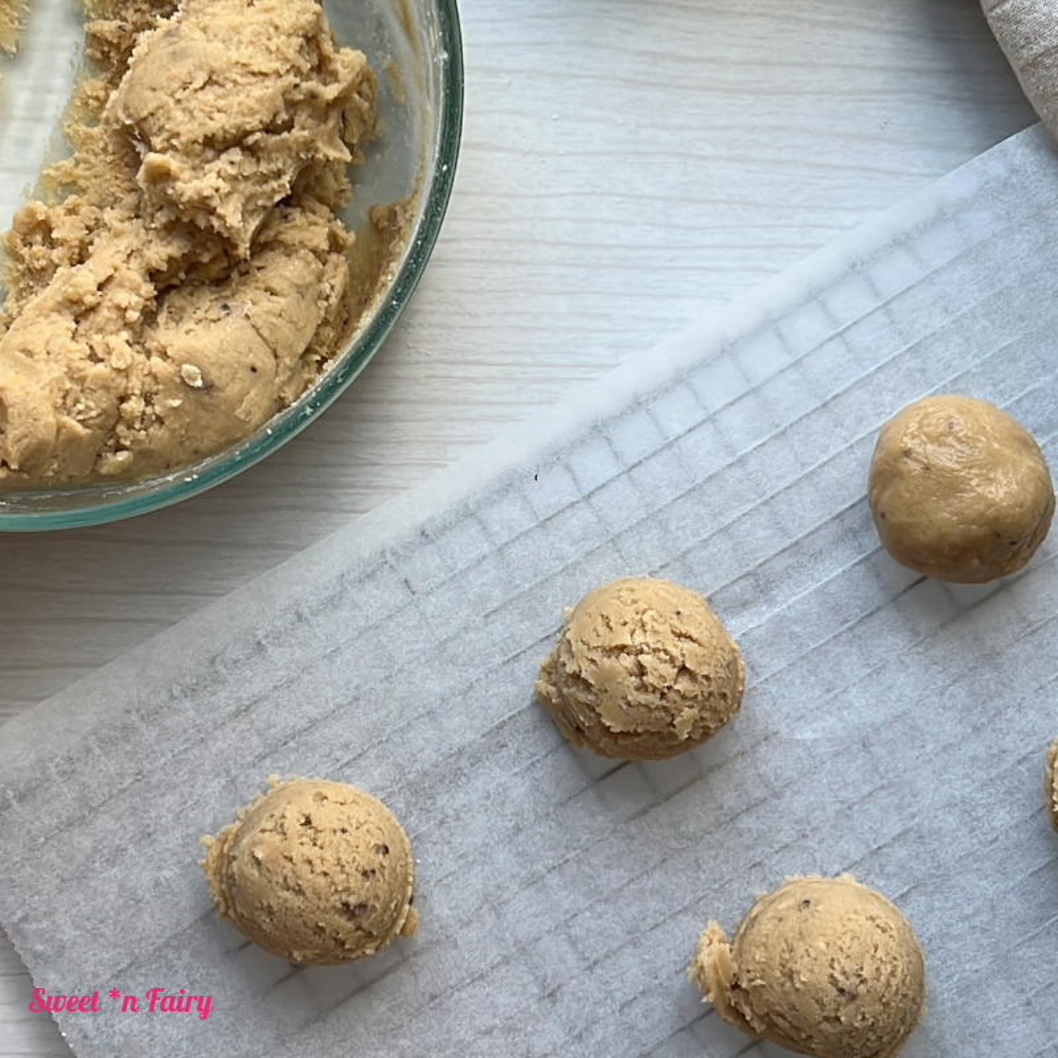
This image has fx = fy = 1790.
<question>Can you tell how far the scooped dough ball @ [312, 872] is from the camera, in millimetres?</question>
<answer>400 mm, roughly.</answer>
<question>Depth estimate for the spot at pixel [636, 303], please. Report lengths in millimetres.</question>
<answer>430 mm.</answer>
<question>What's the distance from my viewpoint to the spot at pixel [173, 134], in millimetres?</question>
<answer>Its depth is about 385 mm.</answer>
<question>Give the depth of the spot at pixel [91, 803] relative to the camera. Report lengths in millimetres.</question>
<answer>That's 417 mm.</answer>
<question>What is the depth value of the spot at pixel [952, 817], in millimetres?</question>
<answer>The spot at pixel [952, 817] sits about 425 mm away.</answer>
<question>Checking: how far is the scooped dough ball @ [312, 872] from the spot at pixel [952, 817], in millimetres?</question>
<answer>151 mm or so.</answer>
